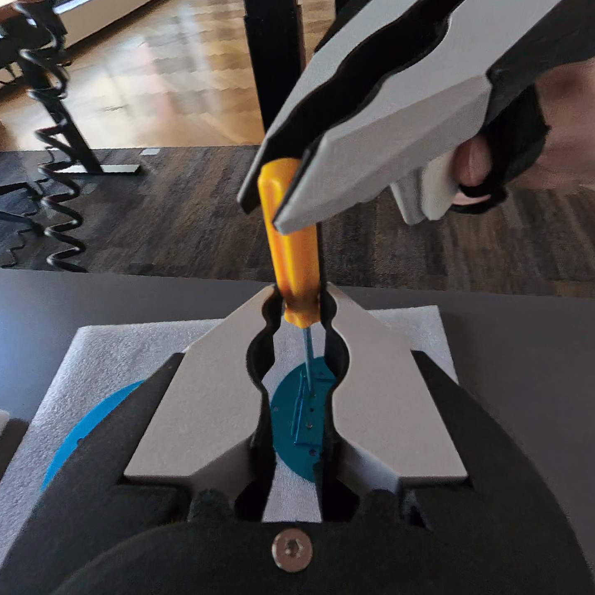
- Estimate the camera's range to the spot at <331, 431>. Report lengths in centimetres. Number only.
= 7.1
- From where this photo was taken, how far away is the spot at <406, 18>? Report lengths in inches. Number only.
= 4.6
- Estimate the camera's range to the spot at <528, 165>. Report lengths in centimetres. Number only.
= 12.0
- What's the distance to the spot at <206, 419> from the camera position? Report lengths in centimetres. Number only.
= 7.4
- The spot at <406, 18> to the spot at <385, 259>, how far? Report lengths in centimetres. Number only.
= 119.7
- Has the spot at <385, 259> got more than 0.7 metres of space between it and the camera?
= Yes.
